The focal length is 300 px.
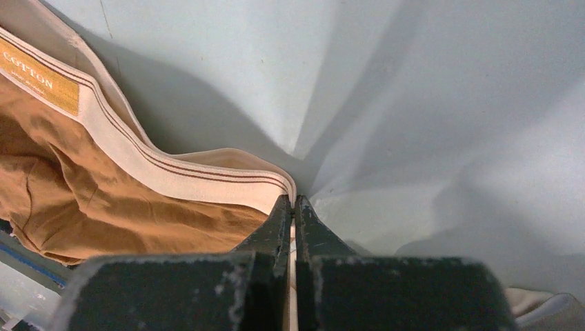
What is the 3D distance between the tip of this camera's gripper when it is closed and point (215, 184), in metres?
0.040

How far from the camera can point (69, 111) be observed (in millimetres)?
160

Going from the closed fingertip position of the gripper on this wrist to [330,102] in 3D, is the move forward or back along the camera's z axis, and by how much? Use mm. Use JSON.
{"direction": "back", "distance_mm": 31}

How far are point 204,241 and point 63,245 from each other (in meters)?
0.125

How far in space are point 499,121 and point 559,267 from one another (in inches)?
3.01

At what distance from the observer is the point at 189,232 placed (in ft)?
0.606

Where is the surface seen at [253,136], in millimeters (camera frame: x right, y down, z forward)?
(-20, -15, 142)

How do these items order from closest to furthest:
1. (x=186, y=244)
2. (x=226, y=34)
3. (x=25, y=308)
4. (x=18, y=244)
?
(x=226, y=34) → (x=186, y=244) → (x=18, y=244) → (x=25, y=308)

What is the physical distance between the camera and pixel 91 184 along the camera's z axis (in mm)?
202

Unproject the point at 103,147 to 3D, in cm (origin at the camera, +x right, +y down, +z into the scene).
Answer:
(-10.5, -1.0, 16.1)

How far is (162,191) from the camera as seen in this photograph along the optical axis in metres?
0.160

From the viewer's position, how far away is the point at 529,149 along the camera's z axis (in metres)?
0.102

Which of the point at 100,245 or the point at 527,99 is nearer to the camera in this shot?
the point at 527,99

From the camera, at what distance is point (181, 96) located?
5.63 inches

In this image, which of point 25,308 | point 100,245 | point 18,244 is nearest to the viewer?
point 100,245

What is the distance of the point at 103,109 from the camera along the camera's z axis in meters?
0.147

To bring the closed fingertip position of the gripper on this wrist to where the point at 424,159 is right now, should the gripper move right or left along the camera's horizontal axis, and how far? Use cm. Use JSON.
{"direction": "right", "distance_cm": 5.2}

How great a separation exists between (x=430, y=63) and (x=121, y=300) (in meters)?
0.104

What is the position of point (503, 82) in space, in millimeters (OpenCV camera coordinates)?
(66, -27, 93)

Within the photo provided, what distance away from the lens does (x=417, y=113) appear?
0.356ft

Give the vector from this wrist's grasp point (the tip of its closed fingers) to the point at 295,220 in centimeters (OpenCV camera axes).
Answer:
(0.1, 0.4, -3.4)

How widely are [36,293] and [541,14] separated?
69.4 cm

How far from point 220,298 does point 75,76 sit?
16.5cm

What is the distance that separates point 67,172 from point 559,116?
10.34 inches

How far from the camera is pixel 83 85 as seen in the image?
5.81 inches

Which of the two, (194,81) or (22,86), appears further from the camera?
(22,86)

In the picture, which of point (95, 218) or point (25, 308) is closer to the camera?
point (95, 218)
